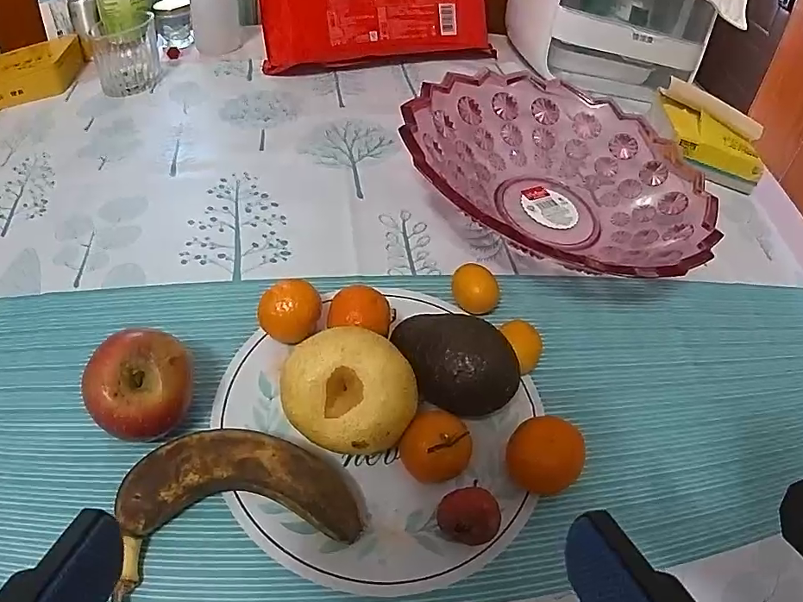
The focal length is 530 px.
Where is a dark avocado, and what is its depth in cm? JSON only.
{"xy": [463, 361], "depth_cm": 28.9}
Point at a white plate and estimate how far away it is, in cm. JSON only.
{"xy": [401, 556], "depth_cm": 27.1}
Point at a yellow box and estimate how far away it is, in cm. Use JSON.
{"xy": [41, 70], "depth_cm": 51.8}
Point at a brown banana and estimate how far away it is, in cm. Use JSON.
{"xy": [204, 463], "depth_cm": 26.8}
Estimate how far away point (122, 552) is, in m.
0.107
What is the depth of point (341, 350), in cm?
27.0
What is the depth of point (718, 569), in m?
0.258
